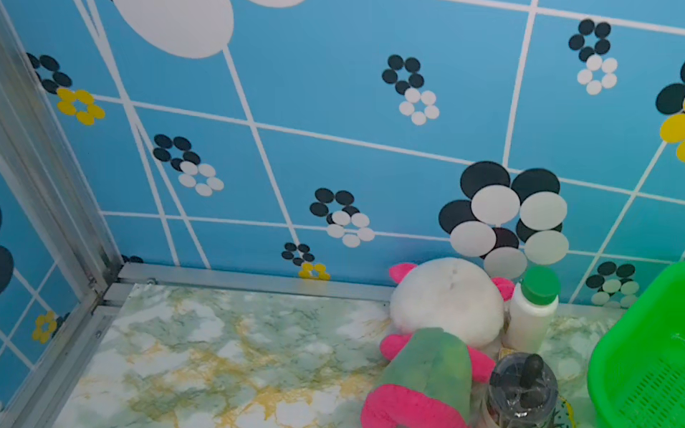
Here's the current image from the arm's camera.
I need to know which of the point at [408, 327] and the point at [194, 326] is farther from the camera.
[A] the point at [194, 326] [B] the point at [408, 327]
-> A
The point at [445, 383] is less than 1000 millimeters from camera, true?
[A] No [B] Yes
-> B
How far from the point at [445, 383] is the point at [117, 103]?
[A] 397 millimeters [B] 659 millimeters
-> A
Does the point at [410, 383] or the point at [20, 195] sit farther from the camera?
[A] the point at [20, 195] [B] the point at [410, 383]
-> A
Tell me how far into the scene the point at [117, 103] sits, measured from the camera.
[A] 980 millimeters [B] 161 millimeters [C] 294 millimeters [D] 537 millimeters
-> D
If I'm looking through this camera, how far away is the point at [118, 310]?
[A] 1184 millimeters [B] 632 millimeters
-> B
